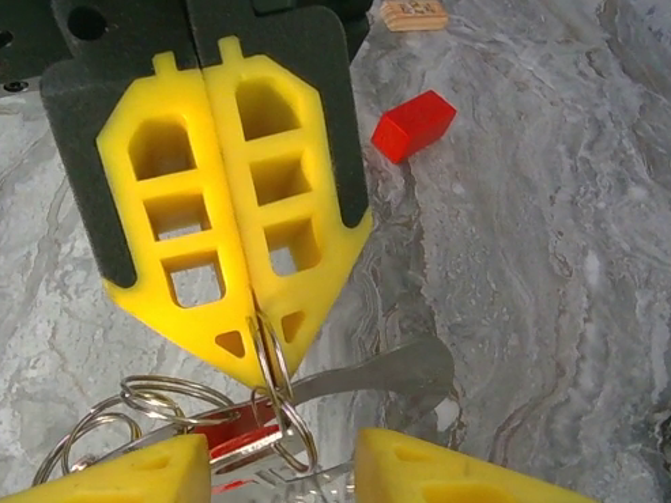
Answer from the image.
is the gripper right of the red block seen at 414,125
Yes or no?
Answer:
no
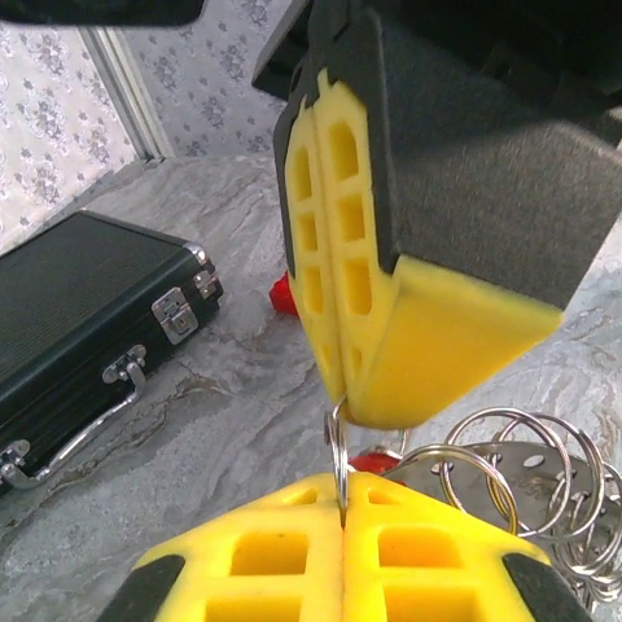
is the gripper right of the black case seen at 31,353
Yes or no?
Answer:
yes
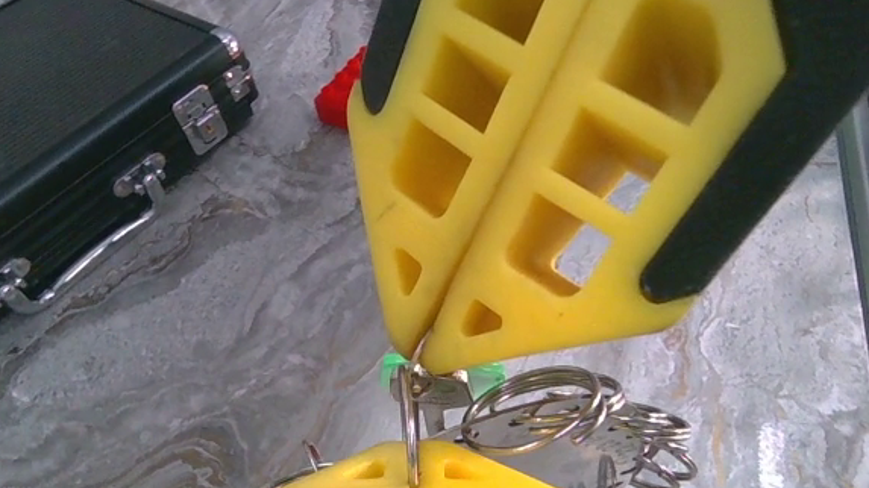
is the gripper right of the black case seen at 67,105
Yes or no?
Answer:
yes
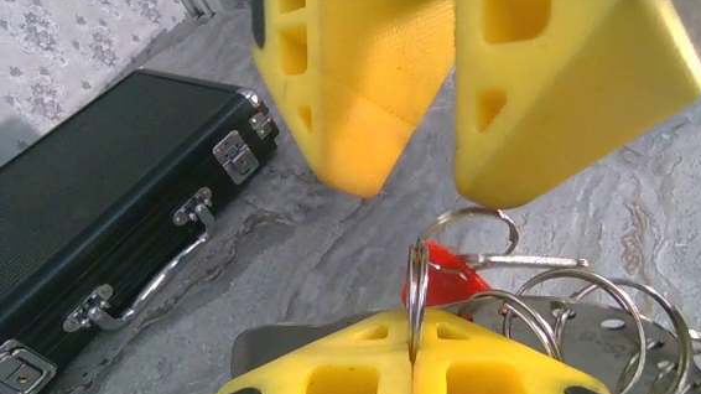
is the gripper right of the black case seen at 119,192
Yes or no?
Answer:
yes
